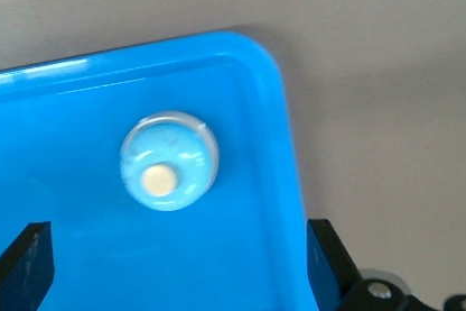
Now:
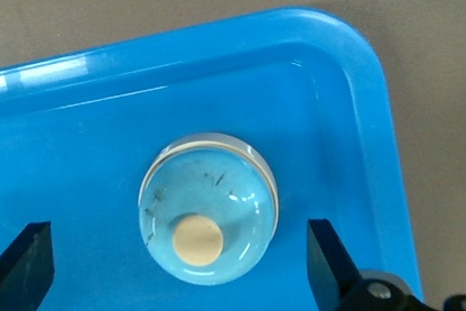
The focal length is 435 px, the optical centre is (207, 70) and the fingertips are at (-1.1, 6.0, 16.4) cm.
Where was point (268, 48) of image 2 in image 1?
[210, 58]
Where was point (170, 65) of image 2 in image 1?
[144, 67]
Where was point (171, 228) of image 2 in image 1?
[142, 173]
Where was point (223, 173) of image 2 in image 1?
[177, 138]
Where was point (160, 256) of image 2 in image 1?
[134, 192]
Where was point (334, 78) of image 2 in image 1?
[250, 79]
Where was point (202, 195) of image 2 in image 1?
[163, 152]
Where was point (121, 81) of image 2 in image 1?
[107, 77]
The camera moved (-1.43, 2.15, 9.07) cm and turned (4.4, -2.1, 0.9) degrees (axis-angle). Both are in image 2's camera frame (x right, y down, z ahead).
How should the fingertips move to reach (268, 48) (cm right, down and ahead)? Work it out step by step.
Match in image 1: (210, 58)
Lens distortion: small
Without the rotation = (210, 58) rotated by (-4.4, 2.1, -0.9) degrees = (226, 91)
Disparity in y = 91 − 48 = 43 px
Pixels from centre = 91 − 70 = 21 px
Depth = (focal length × move down − pixels from centre × move ahead) / disparity = (435 × 2.15 − 21 × 9.07) / 43 = (935.25 − 190.47) / 43 = 744.78 / 43 = 17.3 cm
Right of the camera = (x − centre x) × depth / focal length = (268 − 207) × 17.3 / 435 = 2.4 cm
Down from the camera = (y − centre y) × depth / focal length = (48 − 70) × 17.3 / 435 = -0.9 cm
From the fingertips = (right, down, depth) − fingertips = (2.4, -0.9, 17.3) − (-1.1, 6.0, 16.4) = (3.5, -6.9, 0.9) cm
Would closing now pinch that exact spot? no
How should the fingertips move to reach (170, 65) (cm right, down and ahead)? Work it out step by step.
Match in image 1: (144, 67)
Lens distortion: small
Without the rotation = (144, 67) rotated by (-4.4, 2.1, -0.9) degrees = (160, 101)
Disparity in y = 101 − 65 = 36 px
Pixels from centre = 101 − 70 = 31 px
Depth = (focal length × move down − pixels from centre × move ahead) / disparity = (435 × 2.15 − 31 × 9.07) / 36 = (935.25 − 281.17) / 36 = 654.08 / 36 = 18.2 cm
Right of the camera = (x − centre x) × depth / focal length = (170 − 207) × 18.2 / 435 = -1.5 cm
Down from the camera = (y − centre y) × depth / focal length = (65 − 70) × 18.2 / 435 = -0.2 cm
From the fingertips = (right, down, depth) − fingertips = (-1.5, -0.2, 18.2) − (-1.1, 6.0, 16.4) = (-0.4, -6.2, 1.8) cm
Would closing now pinch that exact spot? no
